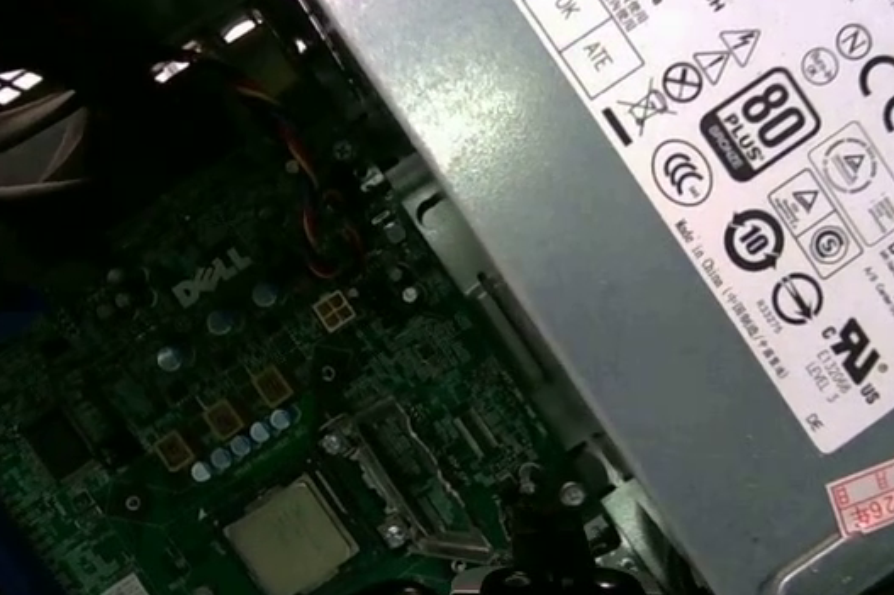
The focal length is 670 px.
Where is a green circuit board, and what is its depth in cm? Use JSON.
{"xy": [197, 394], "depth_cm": 21.4}
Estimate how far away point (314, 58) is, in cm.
21.3
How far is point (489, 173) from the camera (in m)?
0.075
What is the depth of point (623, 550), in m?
0.221
